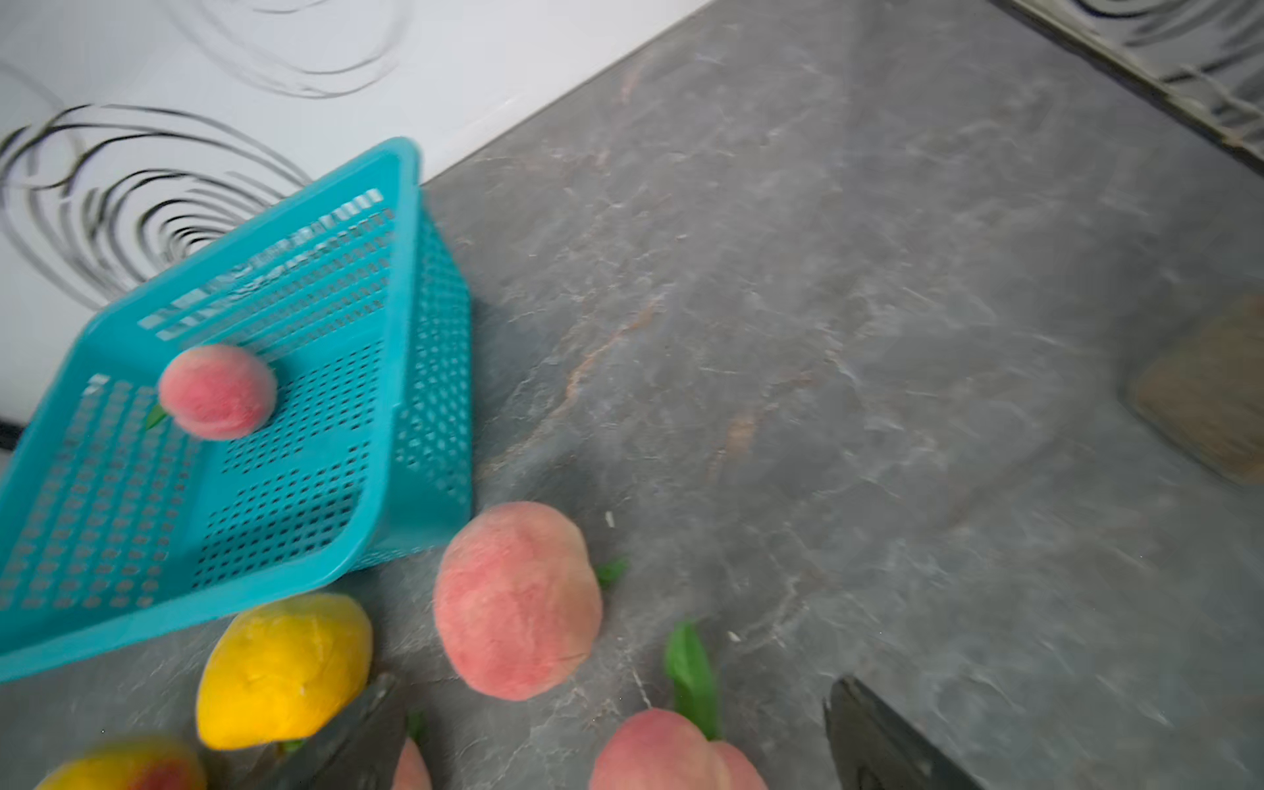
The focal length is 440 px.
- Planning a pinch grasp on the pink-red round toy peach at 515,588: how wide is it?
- 71 millimetres
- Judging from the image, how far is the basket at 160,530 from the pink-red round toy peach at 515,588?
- 375 millimetres
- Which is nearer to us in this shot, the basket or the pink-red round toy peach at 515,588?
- the pink-red round toy peach
